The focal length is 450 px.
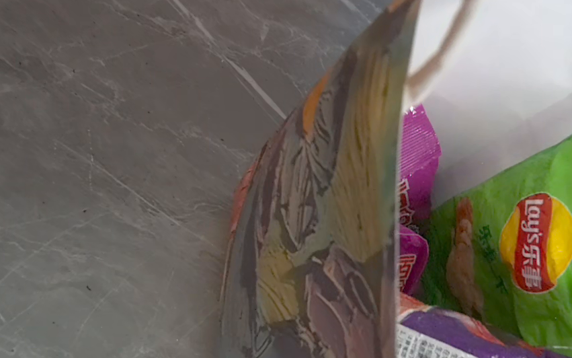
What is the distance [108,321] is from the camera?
318mm

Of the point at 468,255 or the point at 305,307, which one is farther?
the point at 468,255

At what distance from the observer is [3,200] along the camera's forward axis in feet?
1.098

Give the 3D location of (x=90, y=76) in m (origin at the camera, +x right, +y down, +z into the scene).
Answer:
(-0.128, -0.063, 0.371)

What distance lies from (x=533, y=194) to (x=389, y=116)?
0.119m

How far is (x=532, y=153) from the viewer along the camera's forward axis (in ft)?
0.639

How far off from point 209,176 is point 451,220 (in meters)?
0.192

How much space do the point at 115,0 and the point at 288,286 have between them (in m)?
0.318

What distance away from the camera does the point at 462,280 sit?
21.6cm

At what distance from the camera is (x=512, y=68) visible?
18.0cm

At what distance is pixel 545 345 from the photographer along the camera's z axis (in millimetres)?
162

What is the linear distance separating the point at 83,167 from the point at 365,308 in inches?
11.58

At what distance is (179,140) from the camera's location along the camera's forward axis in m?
0.367

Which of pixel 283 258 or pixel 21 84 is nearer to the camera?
pixel 283 258

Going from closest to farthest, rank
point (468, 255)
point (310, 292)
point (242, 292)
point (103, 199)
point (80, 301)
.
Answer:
point (310, 292)
point (242, 292)
point (468, 255)
point (80, 301)
point (103, 199)

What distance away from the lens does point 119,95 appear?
0.370 m

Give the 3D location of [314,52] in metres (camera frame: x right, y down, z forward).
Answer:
(0.029, -0.100, 0.414)
